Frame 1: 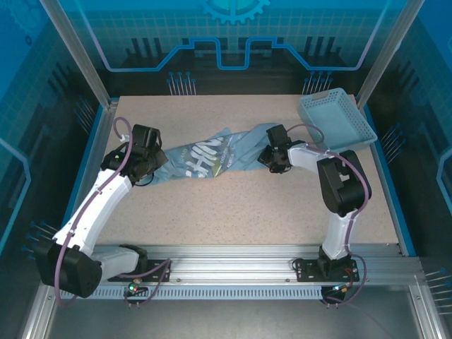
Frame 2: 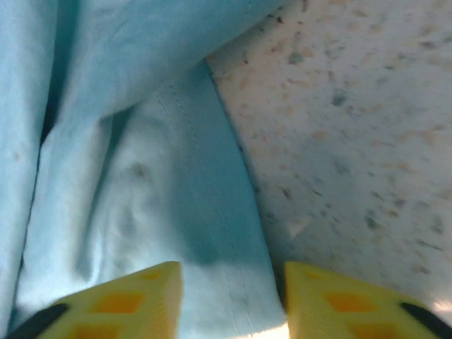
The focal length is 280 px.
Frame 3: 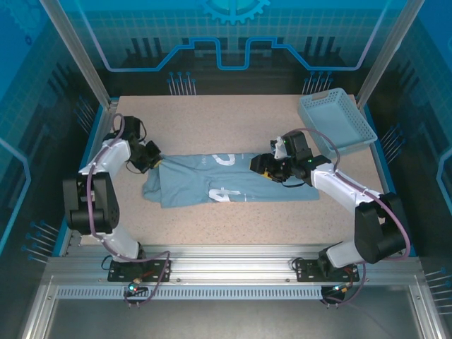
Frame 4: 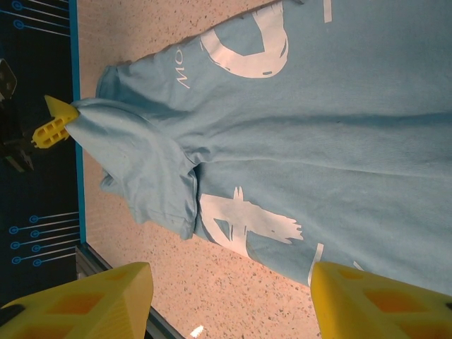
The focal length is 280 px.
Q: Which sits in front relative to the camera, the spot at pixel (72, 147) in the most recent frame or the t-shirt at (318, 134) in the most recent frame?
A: t-shirt at (318, 134) in the most recent frame
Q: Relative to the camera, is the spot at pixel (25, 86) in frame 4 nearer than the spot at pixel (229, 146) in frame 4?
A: no
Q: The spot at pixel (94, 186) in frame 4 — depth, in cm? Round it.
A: 57
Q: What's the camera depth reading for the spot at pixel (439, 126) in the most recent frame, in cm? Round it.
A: 15
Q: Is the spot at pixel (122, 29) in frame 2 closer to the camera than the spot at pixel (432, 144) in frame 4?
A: yes
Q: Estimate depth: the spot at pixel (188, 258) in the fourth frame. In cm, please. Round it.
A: 33
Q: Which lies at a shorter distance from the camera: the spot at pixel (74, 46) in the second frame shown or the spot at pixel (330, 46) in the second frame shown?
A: spot at pixel (330, 46) in the second frame shown
